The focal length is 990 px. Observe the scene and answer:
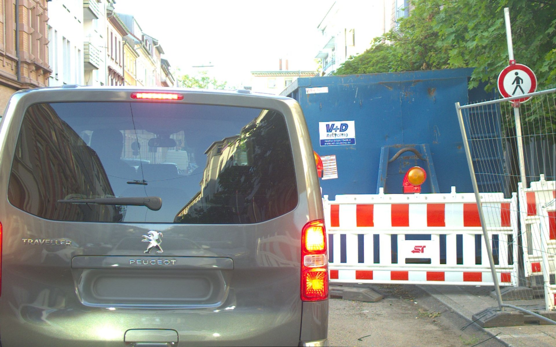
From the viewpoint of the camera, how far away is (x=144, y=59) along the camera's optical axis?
262 ft

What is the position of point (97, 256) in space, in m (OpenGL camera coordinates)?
(-0.85, -0.41, -4.75)

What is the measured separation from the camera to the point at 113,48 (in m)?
59.7

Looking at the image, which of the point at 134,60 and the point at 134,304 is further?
the point at 134,60

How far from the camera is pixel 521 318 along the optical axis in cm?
860

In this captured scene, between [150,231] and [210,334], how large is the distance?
58 cm

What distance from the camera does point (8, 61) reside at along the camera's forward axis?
31.2 metres

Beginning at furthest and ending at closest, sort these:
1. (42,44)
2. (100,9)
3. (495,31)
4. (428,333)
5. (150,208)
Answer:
1. (100,9)
2. (42,44)
3. (495,31)
4. (428,333)
5. (150,208)

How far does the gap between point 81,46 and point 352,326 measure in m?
38.8

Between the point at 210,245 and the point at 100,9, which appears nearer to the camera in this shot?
the point at 210,245

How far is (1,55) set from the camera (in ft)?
99.8

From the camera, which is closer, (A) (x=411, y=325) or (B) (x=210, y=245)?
(B) (x=210, y=245)

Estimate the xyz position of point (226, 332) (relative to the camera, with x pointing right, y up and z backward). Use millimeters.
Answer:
(-244, -784, -4825)

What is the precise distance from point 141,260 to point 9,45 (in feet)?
91.7

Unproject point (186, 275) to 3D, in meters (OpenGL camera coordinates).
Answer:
(-0.43, -0.51, -4.79)

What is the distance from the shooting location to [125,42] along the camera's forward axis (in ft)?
219

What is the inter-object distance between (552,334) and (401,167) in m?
4.17

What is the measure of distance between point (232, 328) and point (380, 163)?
772 centimetres

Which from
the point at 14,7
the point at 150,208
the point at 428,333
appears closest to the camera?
the point at 150,208

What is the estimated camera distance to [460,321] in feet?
31.9

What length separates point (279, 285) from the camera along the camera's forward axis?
4894mm

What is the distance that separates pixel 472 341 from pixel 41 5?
28814 mm

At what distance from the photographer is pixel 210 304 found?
4.74 m
